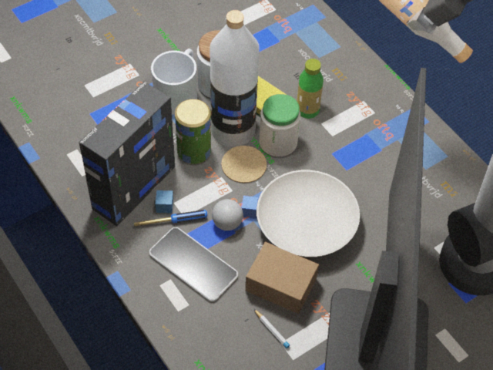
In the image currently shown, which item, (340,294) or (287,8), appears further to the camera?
(287,8)

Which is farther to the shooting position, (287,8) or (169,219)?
(287,8)

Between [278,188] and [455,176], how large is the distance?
347 mm

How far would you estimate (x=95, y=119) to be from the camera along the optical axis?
1919mm

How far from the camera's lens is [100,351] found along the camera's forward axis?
8.389ft

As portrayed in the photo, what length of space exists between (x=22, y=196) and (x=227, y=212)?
3.739ft

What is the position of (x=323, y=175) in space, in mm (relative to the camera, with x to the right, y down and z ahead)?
(144, -18, 1807)

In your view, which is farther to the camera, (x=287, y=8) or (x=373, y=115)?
(x=287, y=8)

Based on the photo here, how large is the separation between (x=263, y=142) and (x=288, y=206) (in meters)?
0.141

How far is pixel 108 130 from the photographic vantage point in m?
1.642

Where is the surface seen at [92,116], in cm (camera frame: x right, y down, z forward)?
(-30.7, -13.7, 192.4)

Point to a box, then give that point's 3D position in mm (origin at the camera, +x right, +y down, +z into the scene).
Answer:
(129, 153), at (-202, -55, 1664)

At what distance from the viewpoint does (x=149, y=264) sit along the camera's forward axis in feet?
5.691

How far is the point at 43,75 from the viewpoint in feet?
6.499

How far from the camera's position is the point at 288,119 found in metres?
1.790

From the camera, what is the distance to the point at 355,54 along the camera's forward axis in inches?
80.10

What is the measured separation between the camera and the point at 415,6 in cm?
159.4

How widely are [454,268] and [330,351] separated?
269 millimetres

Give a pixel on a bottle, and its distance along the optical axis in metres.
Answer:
(439, 32), 1.619 metres
